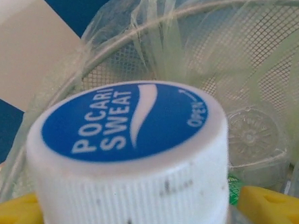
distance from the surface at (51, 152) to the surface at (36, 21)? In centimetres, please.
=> 23.8 centimetres
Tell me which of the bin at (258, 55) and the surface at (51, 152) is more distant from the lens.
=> the bin at (258, 55)
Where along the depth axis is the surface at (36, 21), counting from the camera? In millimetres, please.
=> 254 millimetres
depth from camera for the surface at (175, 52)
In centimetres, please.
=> 19.2 centimetres
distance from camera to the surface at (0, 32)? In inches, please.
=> 9.8 inches
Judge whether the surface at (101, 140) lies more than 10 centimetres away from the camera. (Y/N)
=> N
